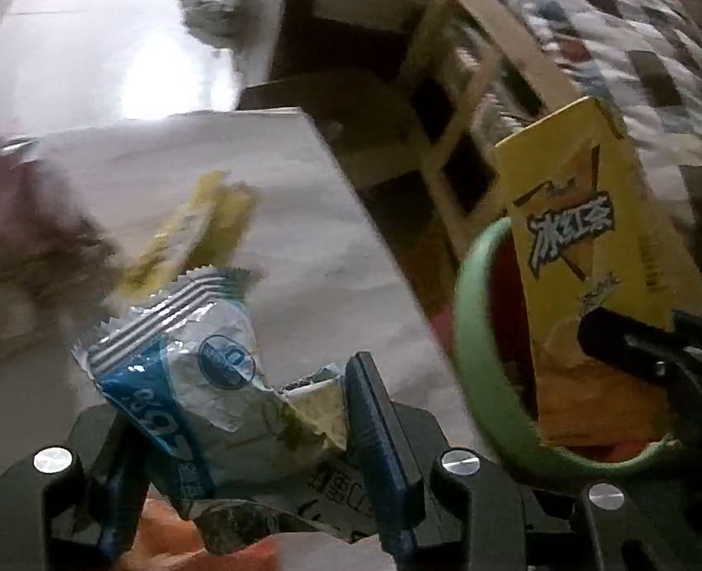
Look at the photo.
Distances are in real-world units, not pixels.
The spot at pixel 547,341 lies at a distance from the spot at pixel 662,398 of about 5.3 centimeters.
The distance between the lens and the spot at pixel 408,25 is 90.0 centimeters.
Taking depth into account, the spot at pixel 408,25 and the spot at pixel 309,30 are 20.1 centimeters apart.
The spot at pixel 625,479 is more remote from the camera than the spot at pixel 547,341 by 13.9 centimeters.
